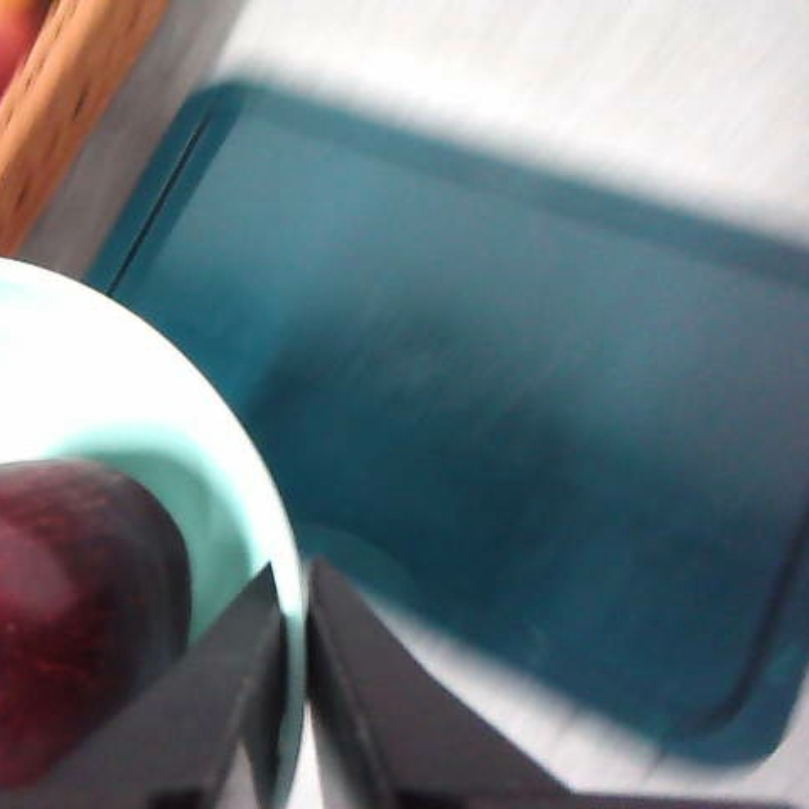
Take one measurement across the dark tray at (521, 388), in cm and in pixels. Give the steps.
Actual span ~ 15.5 cm
Edge pixels: (408, 605), (539, 171)
Span in pixels = sqrt((539 - 408)**2 + (605 - 171)**2) = 453 px
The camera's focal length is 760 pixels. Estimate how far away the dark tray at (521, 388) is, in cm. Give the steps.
Distance = focal length * actual span / span in pixels = 760 * 15.5 / 453 = 26.0 cm
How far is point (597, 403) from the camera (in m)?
0.242
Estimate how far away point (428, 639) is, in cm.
23.8
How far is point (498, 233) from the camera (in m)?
0.265
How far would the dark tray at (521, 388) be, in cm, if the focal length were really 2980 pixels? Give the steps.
Distance = focal length * actual span / span in pixels = 2980 * 15.5 / 453 = 102.0 cm
